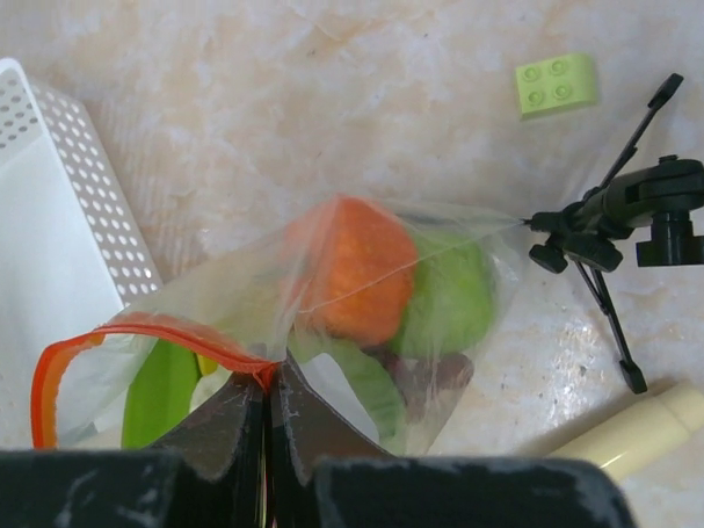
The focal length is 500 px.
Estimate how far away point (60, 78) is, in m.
0.476
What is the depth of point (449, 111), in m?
0.363
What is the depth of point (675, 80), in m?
0.306
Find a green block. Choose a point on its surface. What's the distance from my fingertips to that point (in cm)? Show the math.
Where the fingertips would meet: pixel (268, 351), depth ~ 14.9 cm
Green block: pixel (557, 80), depth ~ 32.3 cm
Ahead = object depth - fingertip depth = 32.3 - 14.9 = 17.4 cm
Right of the fingertips ~ 18.3 cm
Down from the fingertips ~ -15.1 cm
Straight-line distance = sqrt(ahead**2 + right**2 + down**2) = sqrt(17.4**2 + 18.3**2 + (-15.1)**2) = 29.4 cm
